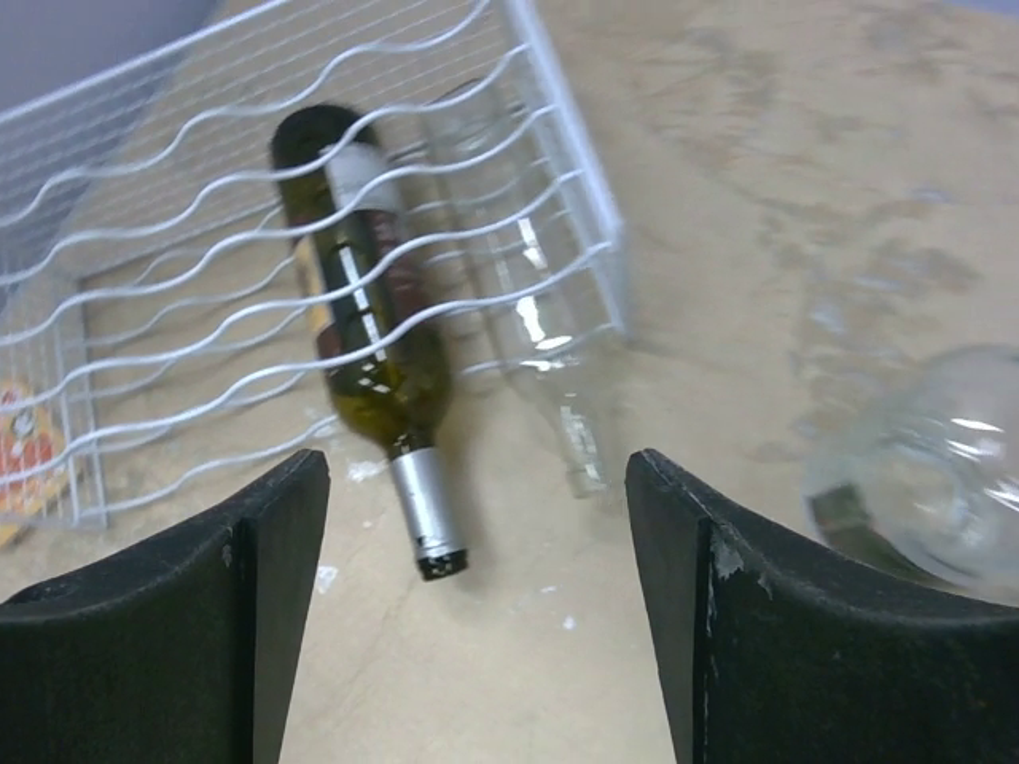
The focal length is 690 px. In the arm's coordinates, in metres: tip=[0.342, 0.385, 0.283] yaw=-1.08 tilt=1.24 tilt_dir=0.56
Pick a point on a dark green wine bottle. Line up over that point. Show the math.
Dark green wine bottle: pixel (389, 389)
Where the gripper would land: (573, 570)
Offset right in the picture ~ -0.091 m
Offset up in the picture ~ 0.093 m
Picture right, in the arm's axes = (cos(yaw), sin(yaw)) = (cos(-1.08), sin(-1.08)) = (0.471, -0.882)
Picture up, in the arm's axes = (-sin(yaw), cos(yaw)) = (0.882, 0.471)
Move = offset right * picture right + offset up * picture up = -0.091 * (0.471, -0.882) + 0.093 * (0.882, 0.471) = (0.039, 0.124) m
Target = tip + move = (0.342, 0.385) + (0.039, 0.124) = (0.381, 0.509) m
Distance to move = sqrt(0.039**2 + 0.124**2) = 0.130 m
Lined up to begin with (within 0.02 m)? 0.130 >= 0.02, so no
